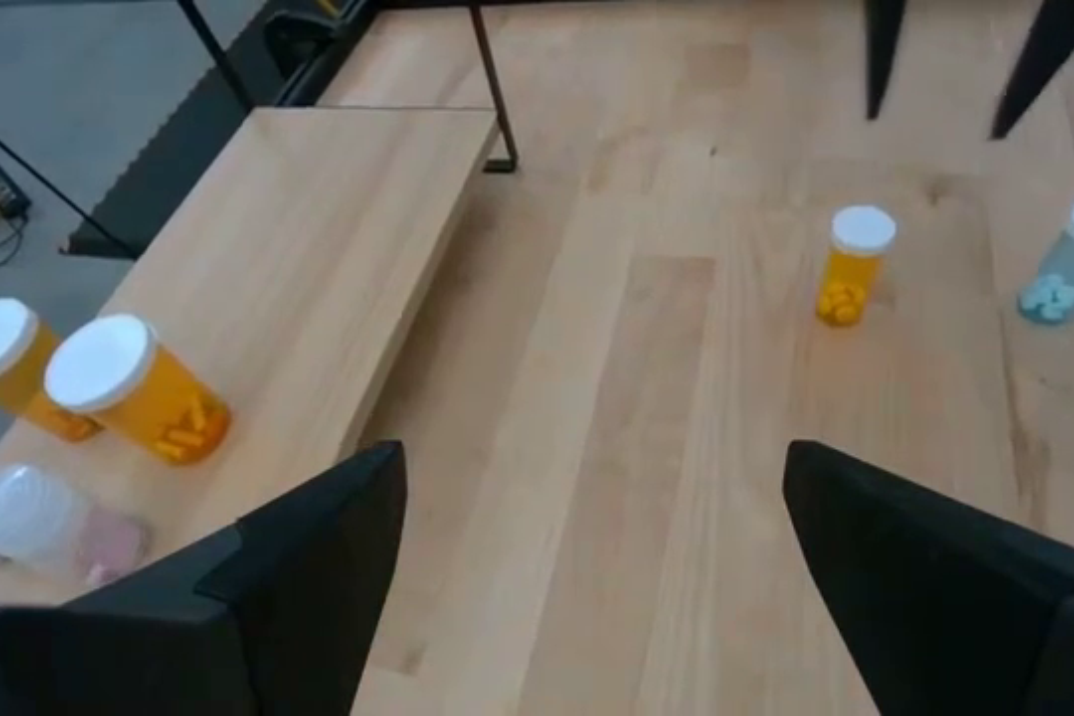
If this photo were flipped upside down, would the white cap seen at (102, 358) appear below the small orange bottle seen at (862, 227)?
no
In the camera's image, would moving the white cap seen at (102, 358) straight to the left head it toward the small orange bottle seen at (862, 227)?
no
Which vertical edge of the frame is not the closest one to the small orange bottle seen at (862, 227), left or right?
left
